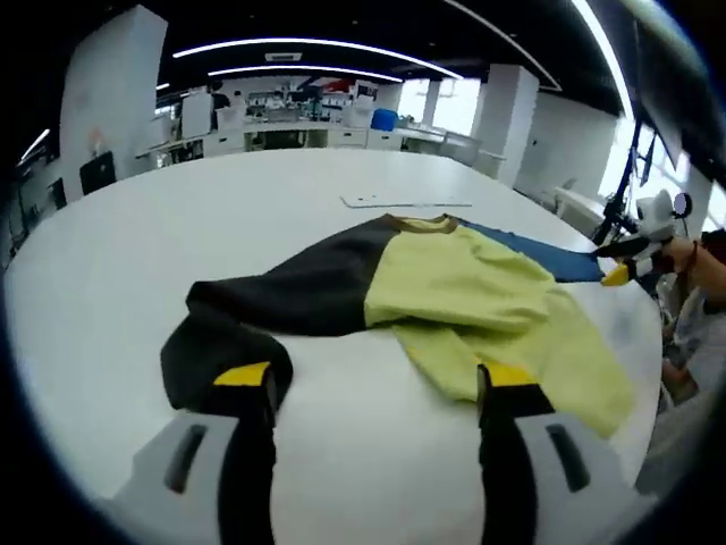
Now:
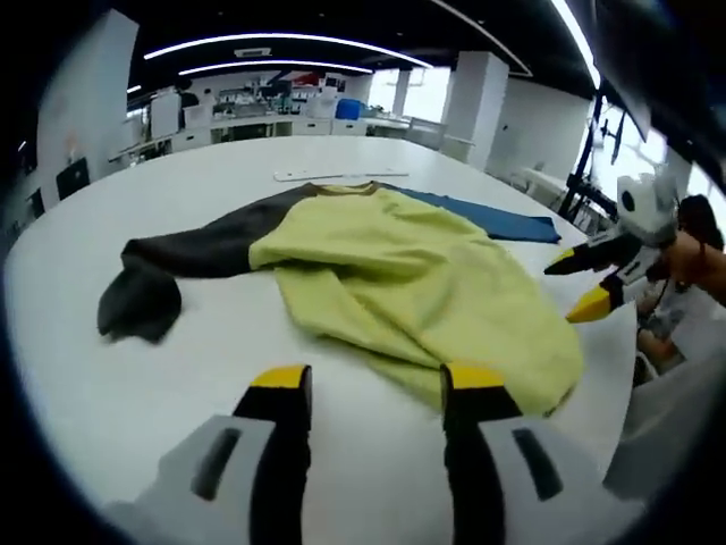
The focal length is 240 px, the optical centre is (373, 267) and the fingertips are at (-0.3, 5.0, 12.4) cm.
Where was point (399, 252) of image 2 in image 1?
[506, 310]
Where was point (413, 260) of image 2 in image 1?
[519, 319]
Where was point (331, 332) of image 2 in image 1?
[469, 395]
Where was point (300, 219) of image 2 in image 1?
[395, 262]
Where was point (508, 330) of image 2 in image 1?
[586, 377]
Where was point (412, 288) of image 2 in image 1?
[520, 345]
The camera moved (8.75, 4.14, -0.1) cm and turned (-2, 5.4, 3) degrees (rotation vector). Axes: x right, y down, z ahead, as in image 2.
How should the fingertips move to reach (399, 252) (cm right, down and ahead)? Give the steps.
Match in image 1: (506, 310)
Lens distortion: too large to triangulate
Depth by eye ≈ 21.4 cm
Right of the camera = (x - centre x) * depth / focal length = (399 - 373) * 21.4 / 240 = 2.3 cm
Down from the camera = (y - centre y) * depth / focal length = (252 - 267) * 21.4 / 240 = -1.3 cm
From the fingertips = (right, down, depth) - fingertips = (2.3, -1.3, 21.4) - (-0.3, 5.0, 12.4) = (2.6, -6.3, 9.0) cm
Between the fingers? no
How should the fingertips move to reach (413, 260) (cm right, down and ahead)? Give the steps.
Match in image 1: (519, 319)
Lens distortion: too large to triangulate
Depth by eye ≈ 20.8 cm
Right of the camera = (x - centre x) * depth / focal length = (413 - 373) * 20.8 / 240 = 3.5 cm
Down from the camera = (y - centre y) * depth / focal length = (260 - 267) * 20.8 / 240 = -0.6 cm
From the fingertips = (right, down, depth) - fingertips = (3.5, -0.6, 20.8) - (-0.3, 5.0, 12.4) = (3.8, -5.6, 8.4) cm
Between the fingers? no
